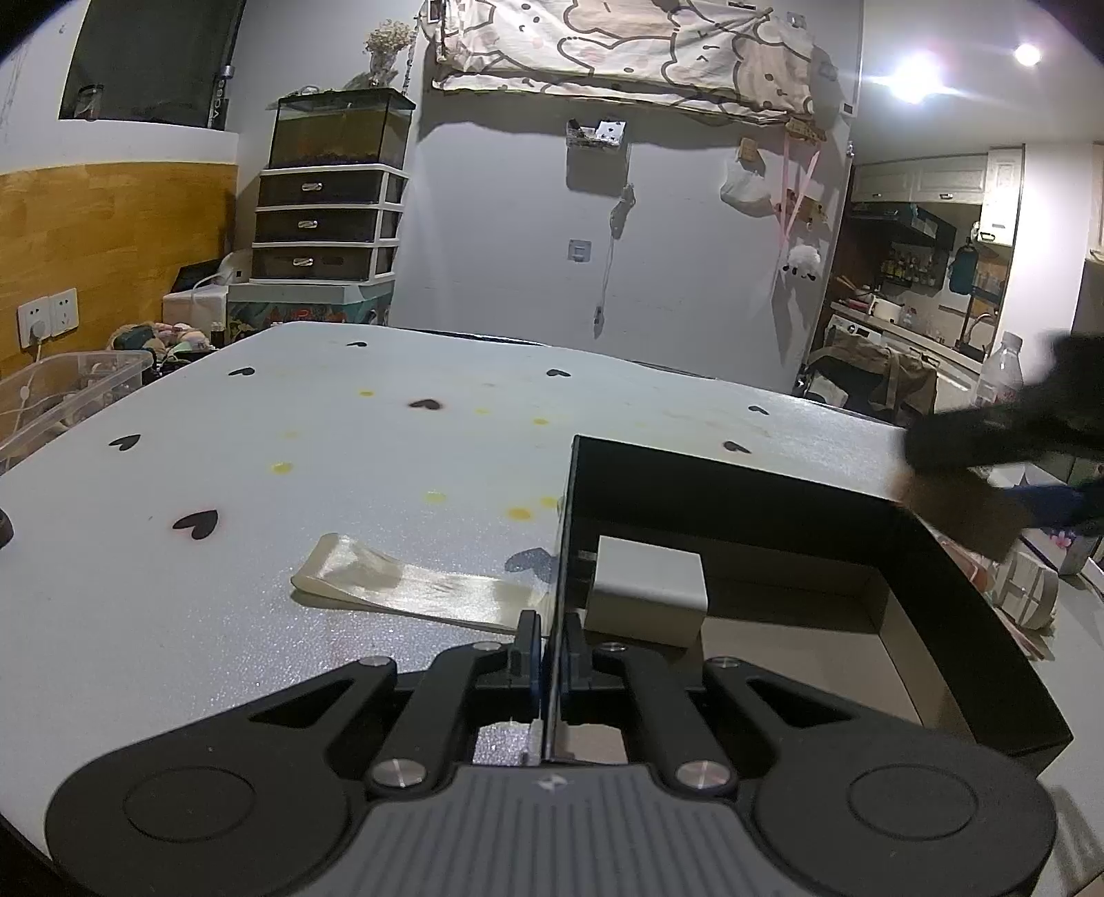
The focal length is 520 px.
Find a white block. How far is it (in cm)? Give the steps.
Position in the image: (649, 590)
Opposite edges: (593, 582), (707, 604)
Size in pixels = √((707 - 593)² + (604 - 582)²) = 116 px
Real size ≈ 5.1 cm
Depth = focal length · real size / size in pixels = 520 · 5.1 / 116 = 22.9 cm
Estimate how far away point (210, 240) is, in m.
1.068
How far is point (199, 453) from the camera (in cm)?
30.9
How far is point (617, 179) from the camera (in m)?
1.104
